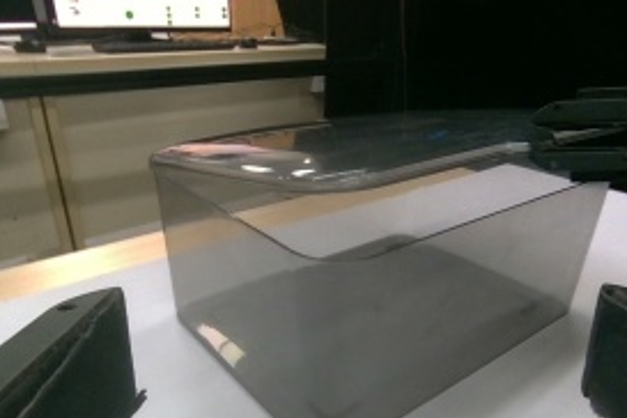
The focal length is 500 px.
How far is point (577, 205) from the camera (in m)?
0.271
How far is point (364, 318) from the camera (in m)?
0.197
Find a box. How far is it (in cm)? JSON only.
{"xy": [370, 318], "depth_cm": 19.9}
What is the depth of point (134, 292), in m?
0.349
